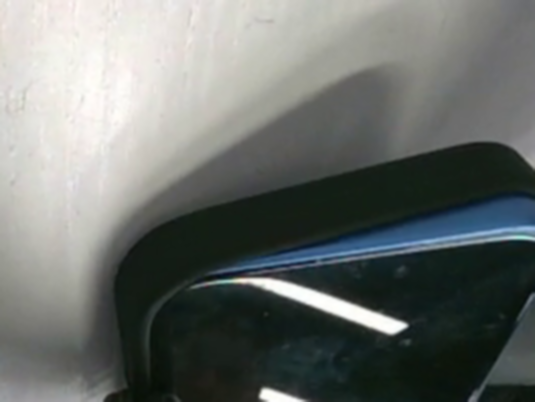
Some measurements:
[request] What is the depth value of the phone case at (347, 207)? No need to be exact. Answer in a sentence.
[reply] The camera is separated from the phone case at (347, 207) by 13 cm.
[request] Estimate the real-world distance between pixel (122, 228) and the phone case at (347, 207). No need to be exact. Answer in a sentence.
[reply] The direct distance between pixel (122, 228) and the phone case at (347, 207) works out to 3 cm.
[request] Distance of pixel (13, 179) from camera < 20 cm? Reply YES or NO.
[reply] YES
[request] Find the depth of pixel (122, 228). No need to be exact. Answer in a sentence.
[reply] From where the picture was taken, pixel (122, 228) is about 12 cm away.
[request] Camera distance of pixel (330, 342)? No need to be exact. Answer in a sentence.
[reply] Pixel (330, 342) sits 14 cm from the camera.
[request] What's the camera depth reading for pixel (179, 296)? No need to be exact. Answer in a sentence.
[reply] Pixel (179, 296) lies at roughly 12 cm from the camera.
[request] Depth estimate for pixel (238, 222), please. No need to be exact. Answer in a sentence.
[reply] Seen from the camera, pixel (238, 222) lies at a depth of 12 cm.
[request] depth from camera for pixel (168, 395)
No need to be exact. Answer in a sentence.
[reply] The depth of pixel (168, 395) is 13 cm.
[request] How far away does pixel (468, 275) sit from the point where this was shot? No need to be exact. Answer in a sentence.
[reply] Seen from the camera, pixel (468, 275) lies at a depth of 13 cm.
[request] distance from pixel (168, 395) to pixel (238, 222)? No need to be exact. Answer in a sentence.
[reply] The distance separating pixel (168, 395) and pixel (238, 222) is roughly 3 cm.
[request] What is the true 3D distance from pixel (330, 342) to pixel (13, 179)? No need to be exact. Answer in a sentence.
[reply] Between pixel (330, 342) and pixel (13, 179), the distance is 6 cm.
